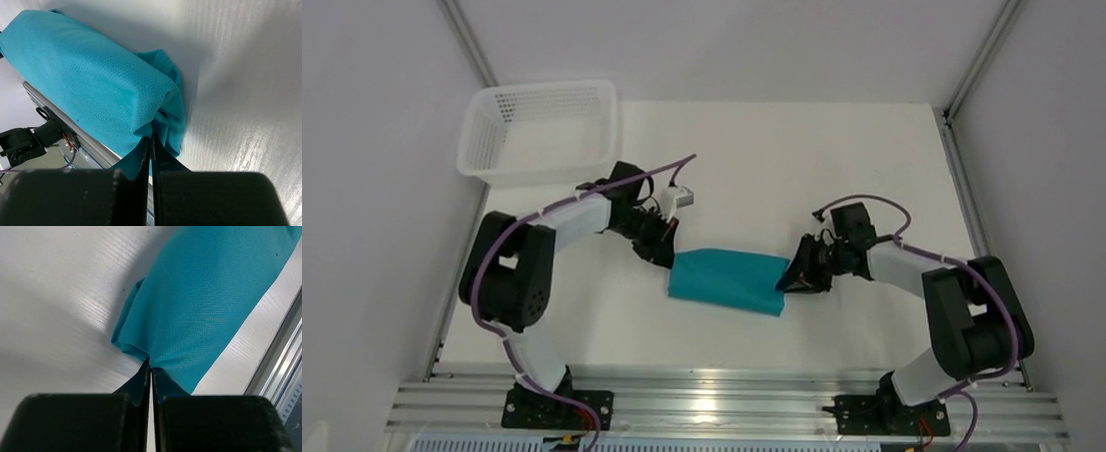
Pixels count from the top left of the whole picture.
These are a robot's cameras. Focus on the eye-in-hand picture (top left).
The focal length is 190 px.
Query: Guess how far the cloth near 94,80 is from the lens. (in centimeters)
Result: Around 13.9 centimeters.
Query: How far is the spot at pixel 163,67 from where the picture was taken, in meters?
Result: Around 0.131 meters.
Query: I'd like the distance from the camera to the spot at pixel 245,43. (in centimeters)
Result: Around 9.0 centimeters.
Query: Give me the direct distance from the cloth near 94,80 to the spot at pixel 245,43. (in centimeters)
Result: Around 10.2 centimeters.
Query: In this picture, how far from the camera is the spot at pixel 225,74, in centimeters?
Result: Around 10.6 centimeters.
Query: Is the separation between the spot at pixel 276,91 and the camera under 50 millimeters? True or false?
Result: False.
